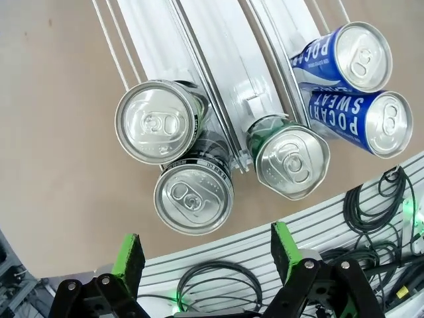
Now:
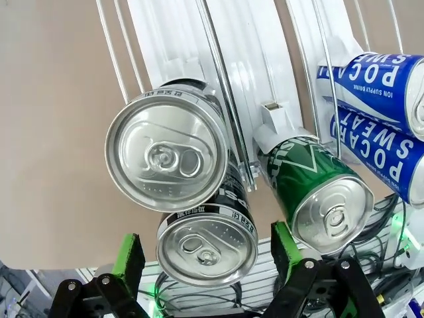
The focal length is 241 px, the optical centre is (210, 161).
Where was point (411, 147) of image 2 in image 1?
[361, 102]
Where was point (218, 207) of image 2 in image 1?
[196, 160]
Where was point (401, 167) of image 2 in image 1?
[356, 121]
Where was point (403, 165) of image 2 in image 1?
[357, 118]
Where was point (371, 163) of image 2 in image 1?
[338, 128]
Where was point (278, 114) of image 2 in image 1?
[255, 102]
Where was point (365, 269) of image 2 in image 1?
[384, 260]
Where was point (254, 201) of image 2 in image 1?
[252, 186]
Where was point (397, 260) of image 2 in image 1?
[416, 246]
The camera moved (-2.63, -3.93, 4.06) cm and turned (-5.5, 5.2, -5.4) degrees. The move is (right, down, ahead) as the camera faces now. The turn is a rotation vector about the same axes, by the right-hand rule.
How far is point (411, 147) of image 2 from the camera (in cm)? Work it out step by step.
Match in image 1: (361, 102)
Lens distortion: too large to triangulate
Depth ≈ 11.7 cm
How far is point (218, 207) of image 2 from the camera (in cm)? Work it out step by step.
Match in image 1: (196, 160)
Lens distortion: small
Without the rotation = (196, 160) rotated by (5.5, -5.2, 5.4) degrees = (175, 134)
Disparity in y = 134 - 207 = -73 px
Pixels from centre = 134 - 161 = -27 px
Depth = (focal length * move down - pixels from centre * move ahead) / disparity = (241 * (-3.93) - (-27) * 4.06) / (-73) = (-947.13 - (-109.62)) / (-73) = -837.51 / (-73) = 11.5 cm
